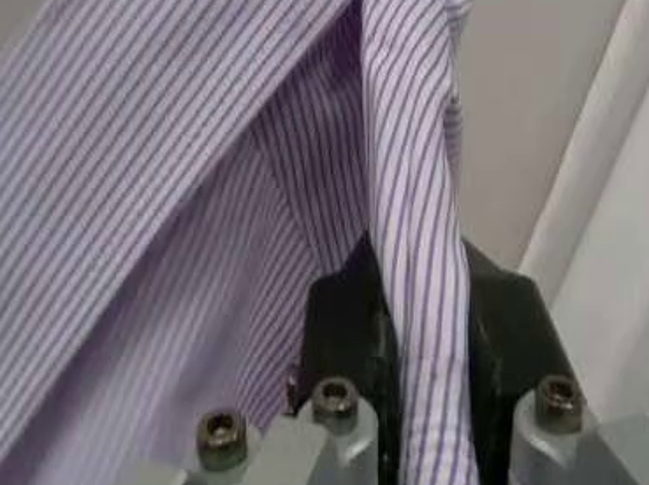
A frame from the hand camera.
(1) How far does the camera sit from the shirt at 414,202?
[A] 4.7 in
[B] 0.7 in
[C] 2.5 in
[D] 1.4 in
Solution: A
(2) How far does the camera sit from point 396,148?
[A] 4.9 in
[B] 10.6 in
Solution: A
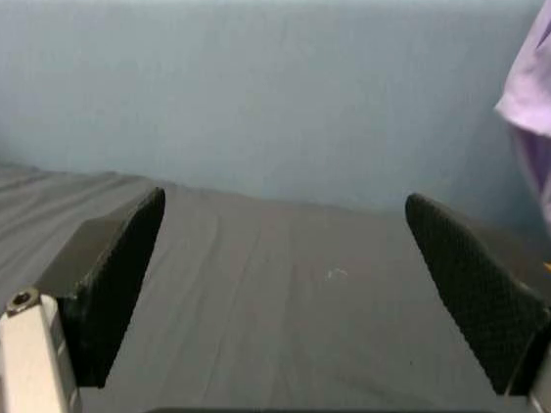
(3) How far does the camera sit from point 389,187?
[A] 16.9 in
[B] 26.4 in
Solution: B
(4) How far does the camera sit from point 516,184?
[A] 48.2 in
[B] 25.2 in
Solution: B
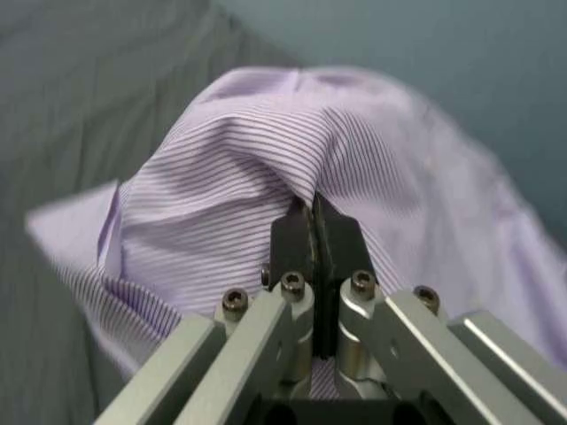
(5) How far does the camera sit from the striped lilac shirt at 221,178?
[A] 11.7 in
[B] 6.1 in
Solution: B
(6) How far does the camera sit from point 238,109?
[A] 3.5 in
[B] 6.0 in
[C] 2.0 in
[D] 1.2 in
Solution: B
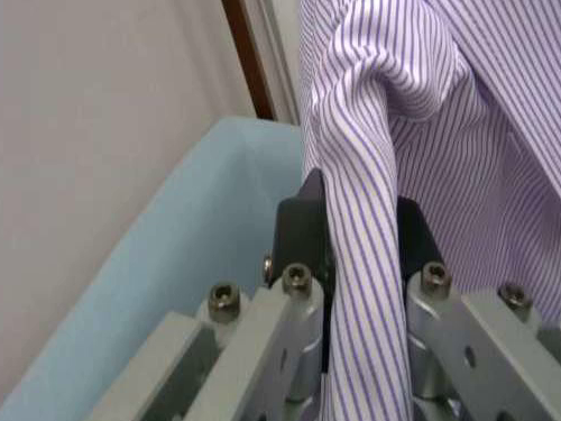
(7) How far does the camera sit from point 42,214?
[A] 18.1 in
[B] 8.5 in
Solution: A
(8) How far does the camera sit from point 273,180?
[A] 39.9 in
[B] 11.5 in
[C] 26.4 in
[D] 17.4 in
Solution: C
